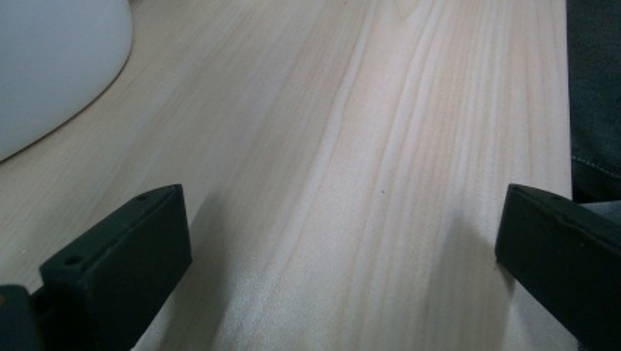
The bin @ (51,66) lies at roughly 102 mm from the camera.
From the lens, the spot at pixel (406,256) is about 95 mm away.
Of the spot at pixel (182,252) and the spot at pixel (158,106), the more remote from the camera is the spot at pixel (158,106).
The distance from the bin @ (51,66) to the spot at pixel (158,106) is 33 mm.
